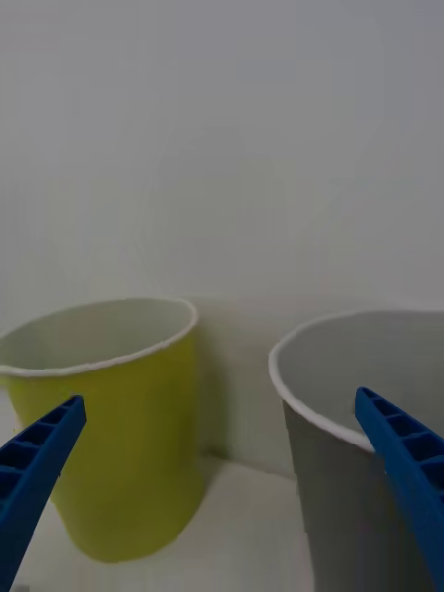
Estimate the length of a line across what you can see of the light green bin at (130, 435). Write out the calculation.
True span ≈ 28.3 cm
Edges: (79, 307), (180, 532)
Span in pixels = √((180 - 79)² + (532 - 307)²) = 247 px
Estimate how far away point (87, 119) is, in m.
0.434
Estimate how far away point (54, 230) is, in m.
0.524
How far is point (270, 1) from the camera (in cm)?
30.3
